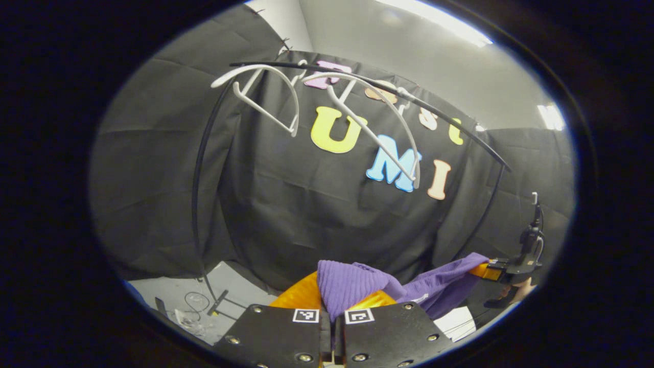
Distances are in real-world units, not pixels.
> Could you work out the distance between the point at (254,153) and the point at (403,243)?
1.059m
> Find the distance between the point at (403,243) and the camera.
0.860m
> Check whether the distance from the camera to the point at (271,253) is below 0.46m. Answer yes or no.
no
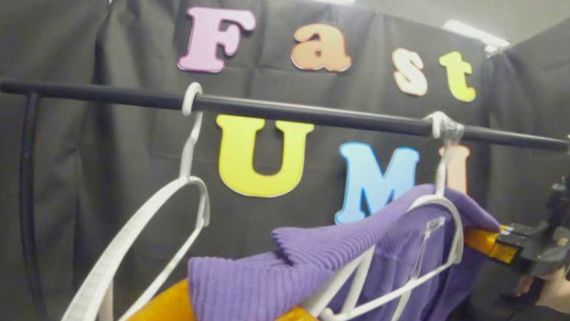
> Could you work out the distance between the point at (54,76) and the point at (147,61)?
0.336m
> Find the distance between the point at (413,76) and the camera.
1.094m
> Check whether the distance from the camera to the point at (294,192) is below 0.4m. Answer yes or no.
no
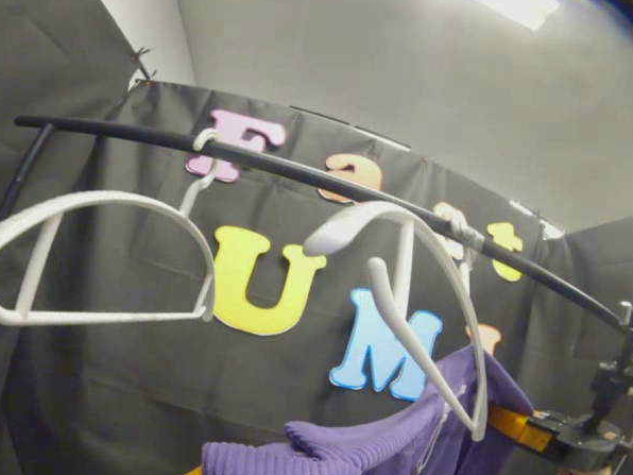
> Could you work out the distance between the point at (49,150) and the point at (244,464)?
1.001m
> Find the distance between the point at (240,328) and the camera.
0.783m
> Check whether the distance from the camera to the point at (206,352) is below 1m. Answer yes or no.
yes
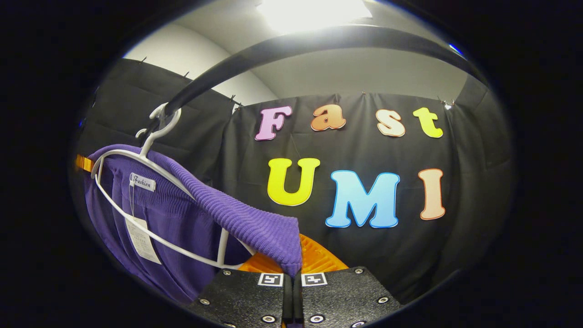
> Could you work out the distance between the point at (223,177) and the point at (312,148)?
0.661m
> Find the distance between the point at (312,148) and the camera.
0.792m
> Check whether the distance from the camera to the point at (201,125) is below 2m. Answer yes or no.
yes
